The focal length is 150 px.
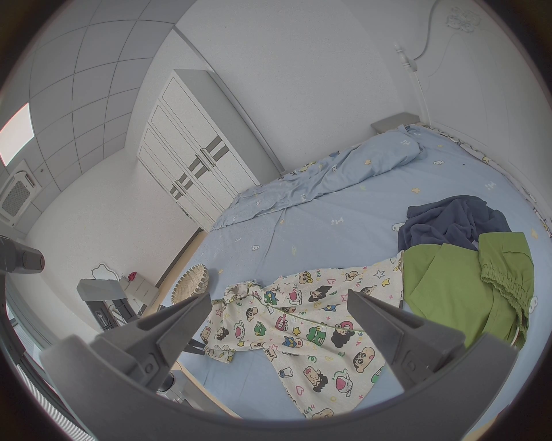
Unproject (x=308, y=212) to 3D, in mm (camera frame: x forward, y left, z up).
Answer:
(706, -158, 42)

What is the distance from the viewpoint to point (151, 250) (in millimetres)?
2532

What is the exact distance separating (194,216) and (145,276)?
1756 mm

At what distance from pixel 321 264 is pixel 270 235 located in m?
0.345

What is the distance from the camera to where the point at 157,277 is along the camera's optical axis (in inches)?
98.79

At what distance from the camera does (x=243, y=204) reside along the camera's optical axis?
120.3 centimetres

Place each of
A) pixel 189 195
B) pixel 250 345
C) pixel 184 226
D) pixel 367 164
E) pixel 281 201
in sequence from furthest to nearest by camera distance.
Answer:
pixel 184 226
pixel 189 195
pixel 281 201
pixel 367 164
pixel 250 345

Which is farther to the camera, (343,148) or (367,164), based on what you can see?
(343,148)

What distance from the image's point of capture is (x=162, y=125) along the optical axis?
49.11 inches

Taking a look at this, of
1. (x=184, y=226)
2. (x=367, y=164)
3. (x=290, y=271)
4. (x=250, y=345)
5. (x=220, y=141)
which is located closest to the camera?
(x=250, y=345)

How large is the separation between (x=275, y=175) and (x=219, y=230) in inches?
37.33

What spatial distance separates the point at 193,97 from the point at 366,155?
4.835 feet

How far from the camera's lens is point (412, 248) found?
247 mm

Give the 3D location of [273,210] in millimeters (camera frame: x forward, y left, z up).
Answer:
(927, 16, 62)

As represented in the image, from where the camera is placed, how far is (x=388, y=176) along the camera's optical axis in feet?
1.790

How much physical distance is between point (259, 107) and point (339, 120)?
2.854ft

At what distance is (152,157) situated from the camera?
1621 millimetres

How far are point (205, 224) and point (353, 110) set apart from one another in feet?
8.562

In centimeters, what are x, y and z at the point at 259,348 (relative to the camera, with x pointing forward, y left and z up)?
(33.4, 4.6, -35.6)

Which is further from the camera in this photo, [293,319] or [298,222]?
[298,222]

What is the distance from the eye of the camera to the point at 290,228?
695mm

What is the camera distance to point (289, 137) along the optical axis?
155.9 cm

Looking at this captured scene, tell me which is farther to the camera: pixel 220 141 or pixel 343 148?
pixel 343 148
